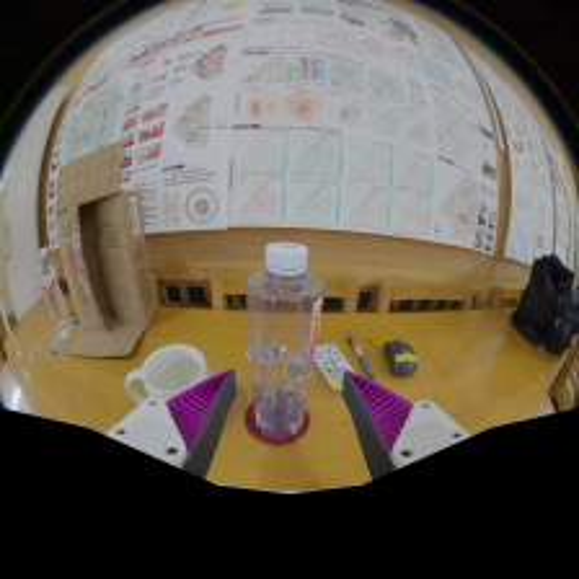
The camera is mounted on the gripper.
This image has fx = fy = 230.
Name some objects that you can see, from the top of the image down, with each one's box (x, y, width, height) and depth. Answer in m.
- clear plastic bottle: [248, 243, 75, 196], 0.160 m
- wooden chair: [212, 271, 147, 42], 0.534 m
- wooden chair: [372, 282, 104, 31], 0.549 m
- white mug: [124, 344, 85, 59], 0.250 m
- white remote control: [315, 344, 39, 46], 0.368 m

